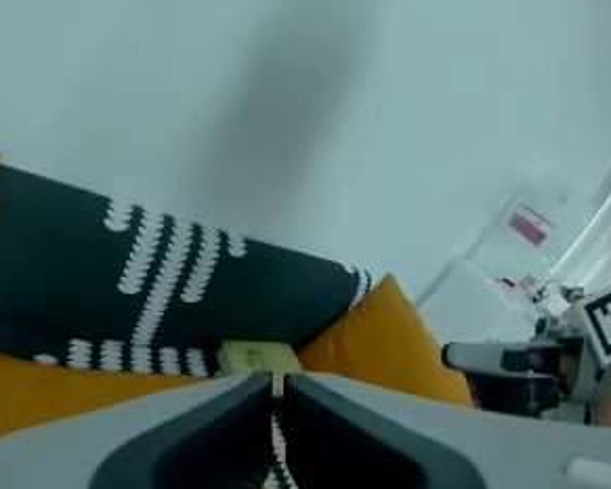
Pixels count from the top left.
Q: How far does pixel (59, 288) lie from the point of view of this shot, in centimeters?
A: About 50.9 centimeters from the camera.
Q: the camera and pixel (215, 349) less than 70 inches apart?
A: Yes
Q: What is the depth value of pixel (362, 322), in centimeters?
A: Depth: 85.6 centimeters.
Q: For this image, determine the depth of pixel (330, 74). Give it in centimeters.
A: Depth: 58.9 centimeters.
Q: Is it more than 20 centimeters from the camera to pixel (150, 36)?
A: Yes
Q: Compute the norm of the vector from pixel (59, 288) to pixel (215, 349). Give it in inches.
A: Somewhere around 16.1 inches.
